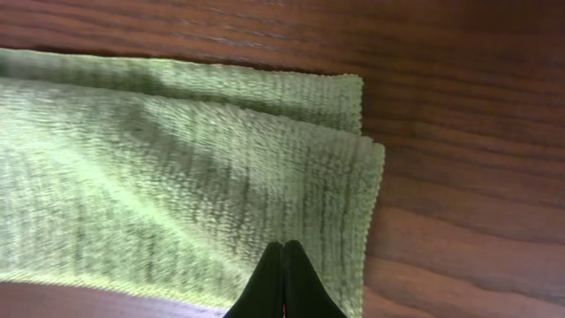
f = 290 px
In camera coordinates, point (109, 147) has a depth of 113 millimeters.
The real-world distance between point (169, 194) and point (463, 42) is approximately 131 millimeters.
The distance from the camera to point (298, 169) comes out to 116 millimeters.
